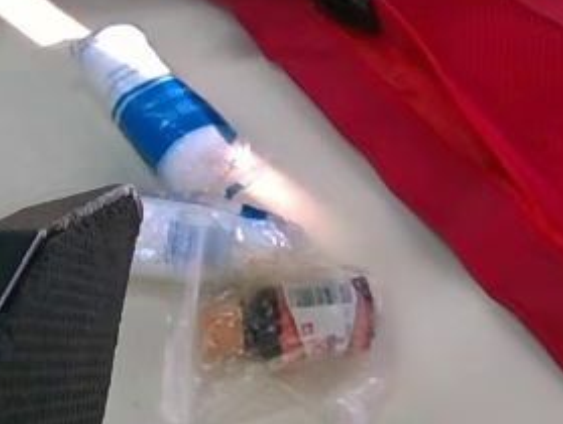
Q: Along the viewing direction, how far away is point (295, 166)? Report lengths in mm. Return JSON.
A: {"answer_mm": 344}
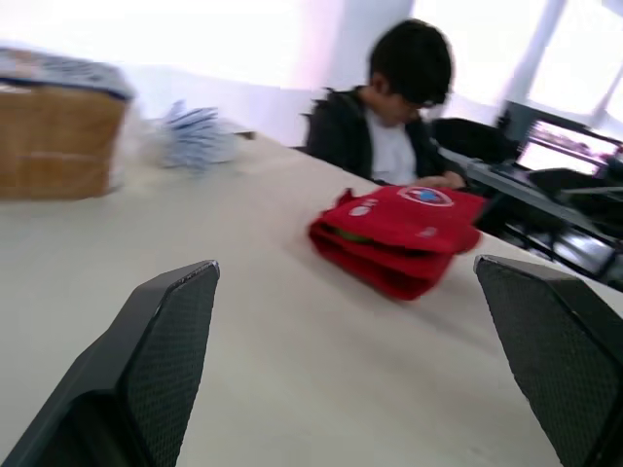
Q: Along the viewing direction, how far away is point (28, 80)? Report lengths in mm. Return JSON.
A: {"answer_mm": 354}
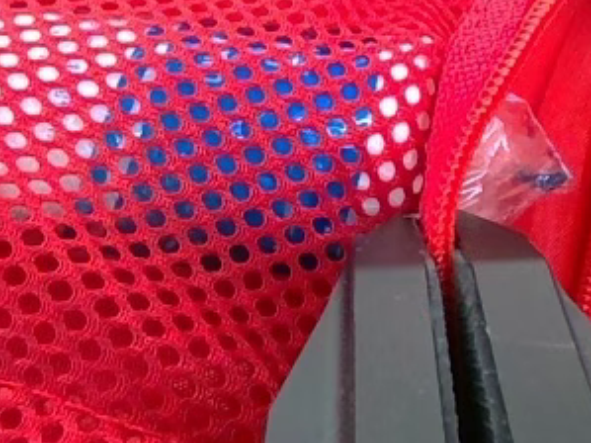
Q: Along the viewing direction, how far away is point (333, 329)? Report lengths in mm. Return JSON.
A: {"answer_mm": 69}
